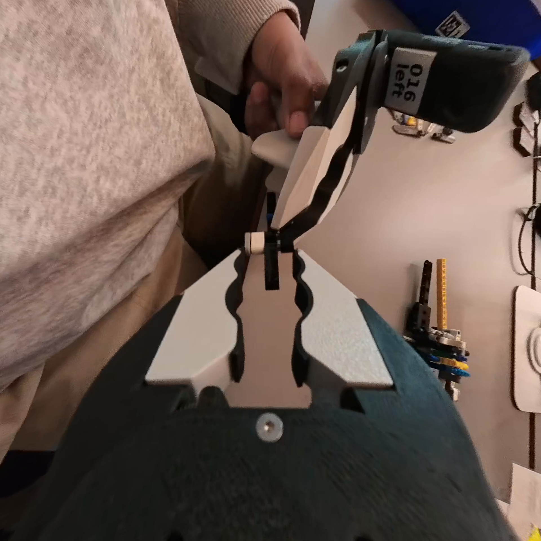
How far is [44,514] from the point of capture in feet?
0.14

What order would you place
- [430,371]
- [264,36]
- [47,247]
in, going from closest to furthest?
[430,371]
[47,247]
[264,36]

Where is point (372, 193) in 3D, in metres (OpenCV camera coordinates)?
(0.140, -0.105, 0.313)

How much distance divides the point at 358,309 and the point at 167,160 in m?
0.16

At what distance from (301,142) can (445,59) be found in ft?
0.38

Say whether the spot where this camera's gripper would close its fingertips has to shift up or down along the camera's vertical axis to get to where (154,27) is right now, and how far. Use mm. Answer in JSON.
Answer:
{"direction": "up", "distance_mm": 132}

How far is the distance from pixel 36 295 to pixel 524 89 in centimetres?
93.0

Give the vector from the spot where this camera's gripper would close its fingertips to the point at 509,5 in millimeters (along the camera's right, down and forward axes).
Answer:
(341, -364, 171)

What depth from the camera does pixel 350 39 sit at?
0.32 metres

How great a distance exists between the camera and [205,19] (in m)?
0.18

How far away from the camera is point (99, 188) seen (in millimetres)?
132

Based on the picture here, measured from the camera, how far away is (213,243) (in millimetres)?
305

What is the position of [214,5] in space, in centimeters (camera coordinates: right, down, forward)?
(-4.3, -20.0, 17.2)

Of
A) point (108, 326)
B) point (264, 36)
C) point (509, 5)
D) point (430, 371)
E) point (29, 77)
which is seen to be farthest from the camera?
point (509, 5)

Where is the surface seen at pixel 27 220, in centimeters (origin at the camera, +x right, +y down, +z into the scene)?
(-11.7, -2.4, 10.9)

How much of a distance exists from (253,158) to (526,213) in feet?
1.86

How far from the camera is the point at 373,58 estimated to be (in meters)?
0.15

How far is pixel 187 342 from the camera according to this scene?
0.07 m

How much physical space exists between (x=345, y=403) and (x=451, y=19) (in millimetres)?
586

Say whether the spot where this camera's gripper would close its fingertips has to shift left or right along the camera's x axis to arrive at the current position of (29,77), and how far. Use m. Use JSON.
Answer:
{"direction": "left", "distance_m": 0.106}

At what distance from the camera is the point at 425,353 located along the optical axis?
0.981 ft

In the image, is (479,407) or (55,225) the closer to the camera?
(55,225)

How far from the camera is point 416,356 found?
0.07 meters

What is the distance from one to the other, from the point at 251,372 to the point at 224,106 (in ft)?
1.08

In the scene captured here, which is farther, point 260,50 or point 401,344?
point 260,50

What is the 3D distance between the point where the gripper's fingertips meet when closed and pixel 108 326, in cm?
16.6

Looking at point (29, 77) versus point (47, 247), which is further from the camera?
point (47, 247)
